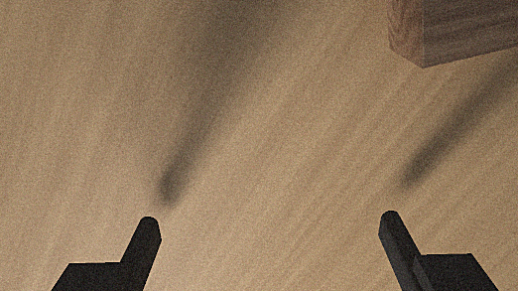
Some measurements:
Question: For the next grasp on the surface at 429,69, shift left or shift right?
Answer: Right, no doubt.

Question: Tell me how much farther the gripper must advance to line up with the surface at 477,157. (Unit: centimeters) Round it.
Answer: I'd say 1 cm.

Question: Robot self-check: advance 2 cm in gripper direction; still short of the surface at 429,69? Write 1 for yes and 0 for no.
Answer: 0

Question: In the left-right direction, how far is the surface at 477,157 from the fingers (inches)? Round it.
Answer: Probably 3 in right.

